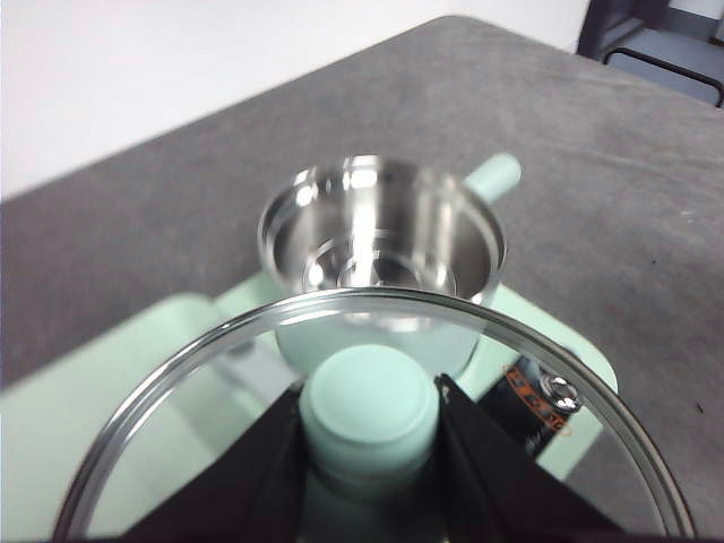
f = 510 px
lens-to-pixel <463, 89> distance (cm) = 74.2
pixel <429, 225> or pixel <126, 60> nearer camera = pixel <429, 225>
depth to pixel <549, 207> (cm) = 56.9
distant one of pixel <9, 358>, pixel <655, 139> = pixel <655, 139>
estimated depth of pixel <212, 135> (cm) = 63.5
